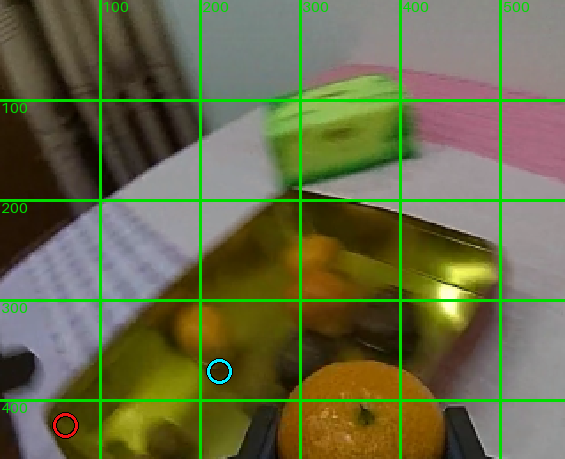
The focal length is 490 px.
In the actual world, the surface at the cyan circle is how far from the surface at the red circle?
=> 4.6 in
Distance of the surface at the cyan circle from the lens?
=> 12.9 in
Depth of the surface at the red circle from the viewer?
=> 11.4 in
